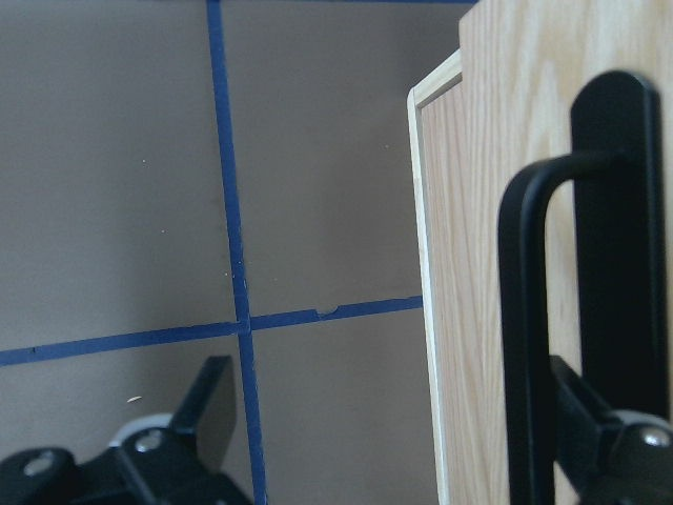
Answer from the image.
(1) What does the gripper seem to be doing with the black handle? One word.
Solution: Grasping
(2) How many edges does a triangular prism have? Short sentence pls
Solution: A triangular prism has nine edges.
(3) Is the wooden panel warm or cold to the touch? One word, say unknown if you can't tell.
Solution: Unknown
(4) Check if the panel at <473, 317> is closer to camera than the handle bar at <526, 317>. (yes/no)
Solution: no
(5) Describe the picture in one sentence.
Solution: A gripper's black fingers are at a black handle mounted on a light wooden panel, with a grey surface marked by blue lines beside it.
